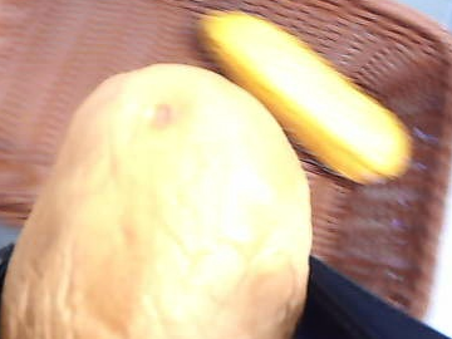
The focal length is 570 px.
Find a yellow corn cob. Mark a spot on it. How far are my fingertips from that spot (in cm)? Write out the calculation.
Where the fingertips would meet: pixel (146, 260), depth ≈ 13.3 cm
Yellow corn cob: pixel (358, 138), depth ≈ 35.3 cm
Forward = object depth − fingertip depth = 35.3 − 13.3 = 22.0 cm
Right of the fingertips ≈ 13.1 cm
Down from the fingertips ≈ -3.1 cm
Total distance = √(forward² + right² + down²) = √(22.0² + 13.1² + (-3.1)²) = 25.8 cm
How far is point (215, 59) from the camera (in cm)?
39.0
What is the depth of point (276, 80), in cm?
35.7
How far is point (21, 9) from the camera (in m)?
0.40
